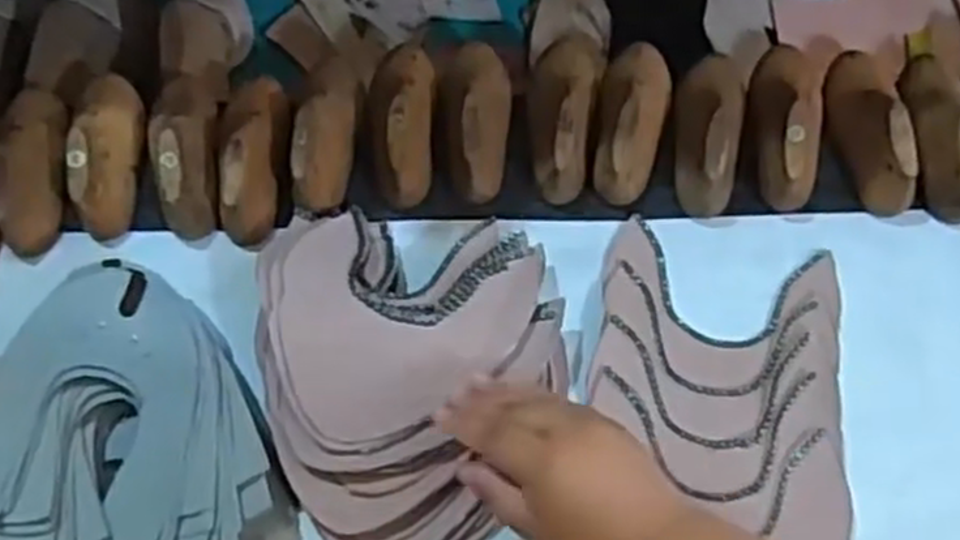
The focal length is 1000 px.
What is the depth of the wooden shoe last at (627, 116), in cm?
74.2
